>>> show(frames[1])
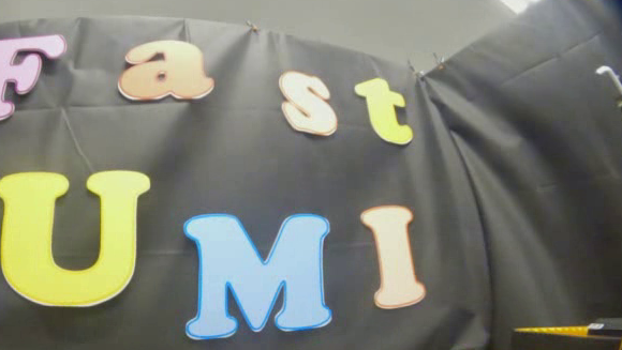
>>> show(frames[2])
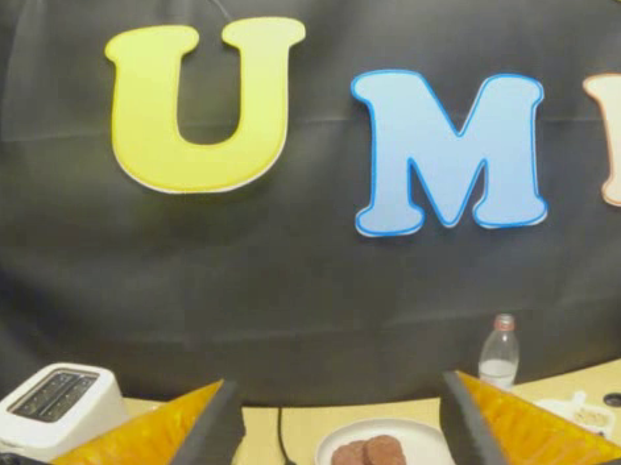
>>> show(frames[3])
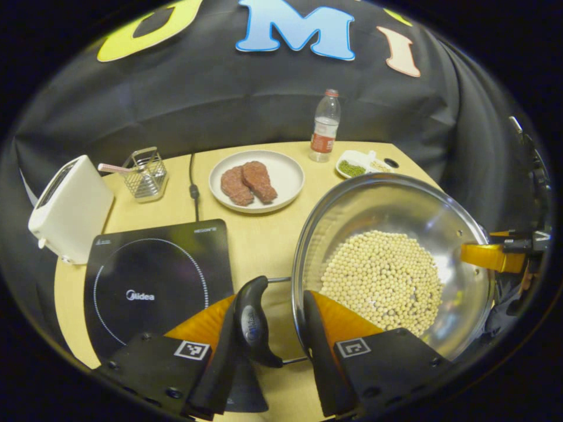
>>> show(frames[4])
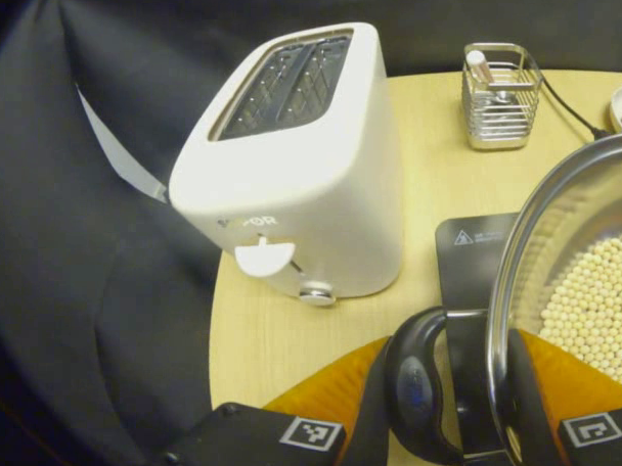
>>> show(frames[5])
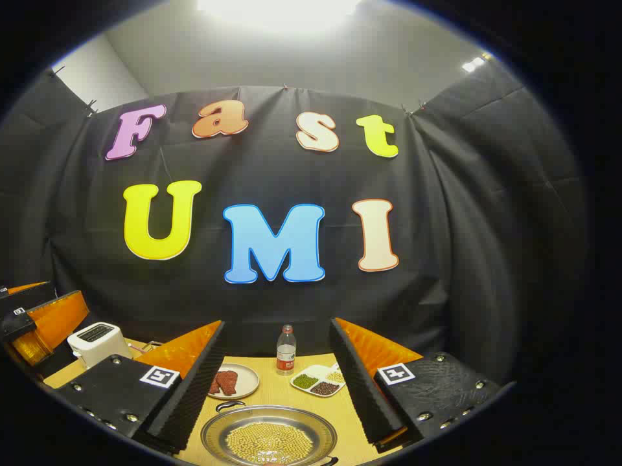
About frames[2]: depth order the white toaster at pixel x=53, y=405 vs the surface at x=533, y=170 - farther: the surface at x=533, y=170
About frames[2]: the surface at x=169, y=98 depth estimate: 60 centimetres
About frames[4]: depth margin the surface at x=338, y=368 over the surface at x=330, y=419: 3 centimetres
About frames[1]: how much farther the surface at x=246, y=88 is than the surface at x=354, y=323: 19 centimetres
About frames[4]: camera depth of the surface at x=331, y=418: 9 centimetres
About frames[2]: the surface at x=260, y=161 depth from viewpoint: 62 centimetres
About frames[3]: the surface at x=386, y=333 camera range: 7 centimetres
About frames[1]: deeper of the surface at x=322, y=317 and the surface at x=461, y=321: the surface at x=461, y=321
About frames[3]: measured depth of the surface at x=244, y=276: 20 centimetres
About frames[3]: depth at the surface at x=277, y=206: 26 centimetres
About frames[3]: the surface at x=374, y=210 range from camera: 20 centimetres
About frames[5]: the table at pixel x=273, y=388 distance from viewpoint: 44 centimetres
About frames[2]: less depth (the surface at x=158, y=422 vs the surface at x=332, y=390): the surface at x=158, y=422
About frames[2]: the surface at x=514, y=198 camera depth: 63 centimetres
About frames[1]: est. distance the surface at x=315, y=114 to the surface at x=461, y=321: 81 centimetres
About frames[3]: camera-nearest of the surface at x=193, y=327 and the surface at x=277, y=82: the surface at x=193, y=327
